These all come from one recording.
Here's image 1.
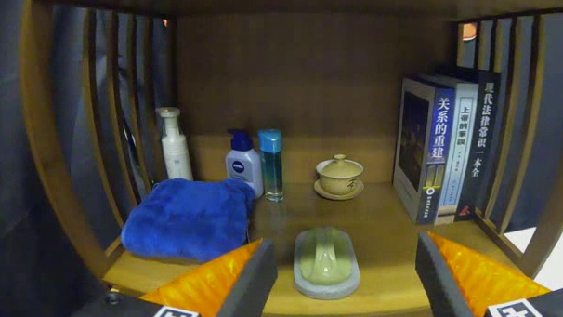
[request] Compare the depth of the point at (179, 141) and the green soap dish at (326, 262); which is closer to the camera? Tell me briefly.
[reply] The green soap dish at (326, 262), it seems.
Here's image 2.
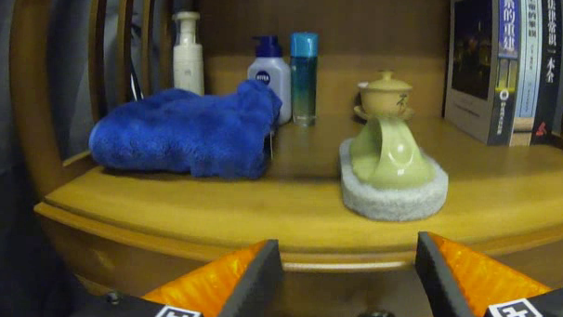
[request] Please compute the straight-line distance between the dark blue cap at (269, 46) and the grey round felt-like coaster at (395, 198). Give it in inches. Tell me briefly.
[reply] Straight line: 12 inches.
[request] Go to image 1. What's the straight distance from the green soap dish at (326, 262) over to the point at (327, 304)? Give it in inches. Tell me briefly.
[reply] Looks like 2 inches.
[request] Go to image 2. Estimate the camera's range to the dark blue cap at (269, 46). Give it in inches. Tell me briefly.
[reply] It's roughly 15 inches from the lens.
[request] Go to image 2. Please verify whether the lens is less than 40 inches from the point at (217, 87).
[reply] yes
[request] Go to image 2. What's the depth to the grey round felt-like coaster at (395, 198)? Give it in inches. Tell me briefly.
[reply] Close to 7 inches.
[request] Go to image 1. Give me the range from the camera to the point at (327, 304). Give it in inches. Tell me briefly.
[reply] The point at (327, 304) sits about 12 inches away.
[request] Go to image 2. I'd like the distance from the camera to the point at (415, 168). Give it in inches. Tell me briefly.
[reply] Roughly 7 inches.
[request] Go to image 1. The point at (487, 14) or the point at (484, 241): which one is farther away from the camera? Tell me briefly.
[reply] Probably the point at (484, 241).
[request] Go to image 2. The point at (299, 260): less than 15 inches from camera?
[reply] yes
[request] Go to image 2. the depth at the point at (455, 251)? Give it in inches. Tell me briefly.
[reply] Roughly 5 inches.
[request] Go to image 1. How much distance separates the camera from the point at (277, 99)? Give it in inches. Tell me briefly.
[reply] Estimated at 21 inches.
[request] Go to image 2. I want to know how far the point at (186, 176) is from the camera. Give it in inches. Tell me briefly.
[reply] It's 10 inches away.
